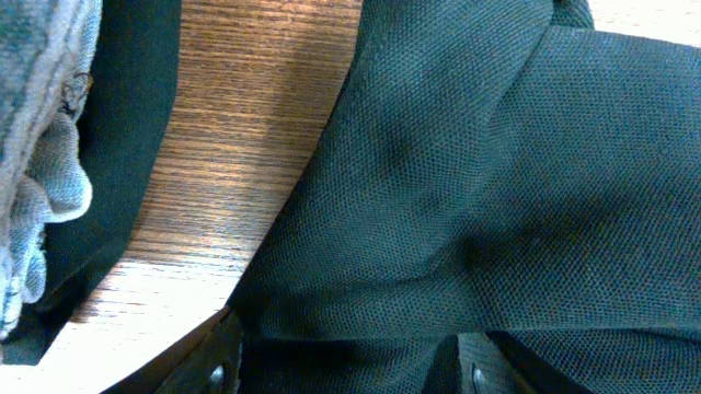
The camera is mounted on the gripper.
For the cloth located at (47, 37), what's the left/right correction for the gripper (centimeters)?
left: 4.0 cm
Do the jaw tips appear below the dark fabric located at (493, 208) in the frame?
yes
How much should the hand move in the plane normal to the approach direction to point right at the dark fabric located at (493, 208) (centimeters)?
right: 3.9 cm; up: 2.8 cm
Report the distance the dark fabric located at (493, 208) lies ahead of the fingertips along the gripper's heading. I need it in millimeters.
13 mm
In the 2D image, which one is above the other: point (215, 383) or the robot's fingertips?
the robot's fingertips
